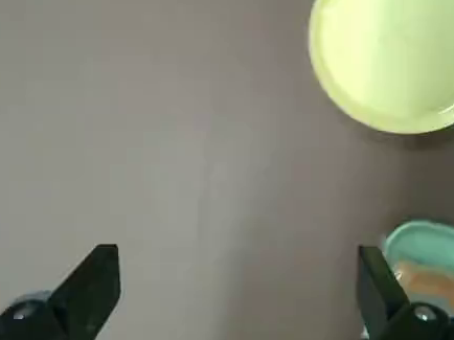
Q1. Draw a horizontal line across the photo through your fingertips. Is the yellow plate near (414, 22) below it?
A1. no

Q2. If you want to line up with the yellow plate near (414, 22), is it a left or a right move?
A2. right

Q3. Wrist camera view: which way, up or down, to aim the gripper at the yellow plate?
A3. up

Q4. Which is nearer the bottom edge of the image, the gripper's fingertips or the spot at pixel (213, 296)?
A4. the spot at pixel (213, 296)

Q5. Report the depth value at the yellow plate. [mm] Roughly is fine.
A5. 388 millimetres

